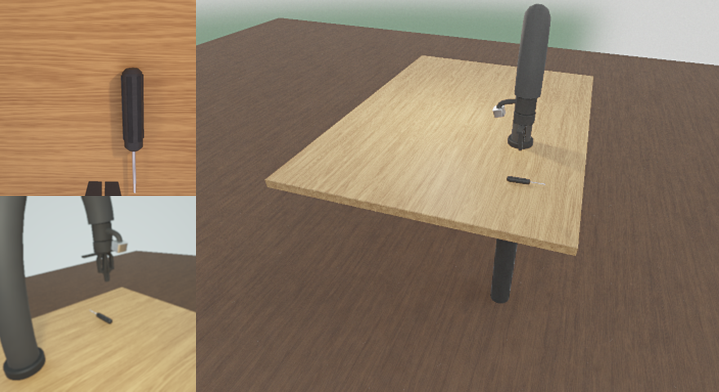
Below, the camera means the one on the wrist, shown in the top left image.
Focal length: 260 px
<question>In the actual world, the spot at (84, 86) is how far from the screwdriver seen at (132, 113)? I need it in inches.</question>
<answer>I'd say 1.9 inches.</answer>
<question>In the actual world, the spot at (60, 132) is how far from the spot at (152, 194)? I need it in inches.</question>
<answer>I'd say 4.2 inches.</answer>
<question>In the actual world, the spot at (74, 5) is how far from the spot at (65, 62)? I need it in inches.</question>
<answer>I'd say 1.8 inches.</answer>
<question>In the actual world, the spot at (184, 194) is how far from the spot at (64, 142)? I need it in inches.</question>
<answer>I'd say 4.9 inches.</answer>
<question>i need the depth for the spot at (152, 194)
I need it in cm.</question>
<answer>Approximately 24.7 centimeters.</answer>
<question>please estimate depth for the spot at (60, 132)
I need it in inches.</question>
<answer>9.1 inches, roughly.</answer>
